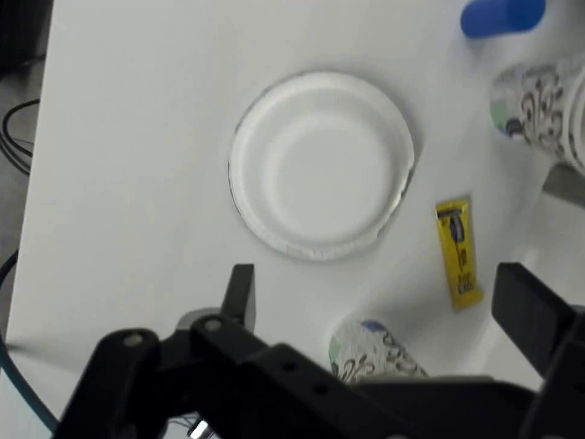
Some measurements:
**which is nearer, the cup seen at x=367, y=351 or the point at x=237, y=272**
the point at x=237, y=272

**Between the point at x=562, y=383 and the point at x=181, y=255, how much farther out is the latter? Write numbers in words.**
two hundred ninety-six millimetres

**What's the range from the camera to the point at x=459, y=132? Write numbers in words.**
three hundred eighty-two millimetres

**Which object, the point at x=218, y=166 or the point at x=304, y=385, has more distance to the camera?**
the point at x=218, y=166

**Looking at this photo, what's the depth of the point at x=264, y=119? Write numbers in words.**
three hundred thirty-nine millimetres

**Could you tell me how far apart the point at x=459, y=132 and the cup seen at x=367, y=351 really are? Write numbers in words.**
two hundred millimetres

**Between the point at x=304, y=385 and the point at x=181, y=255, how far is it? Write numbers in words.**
three hundred eleven millimetres

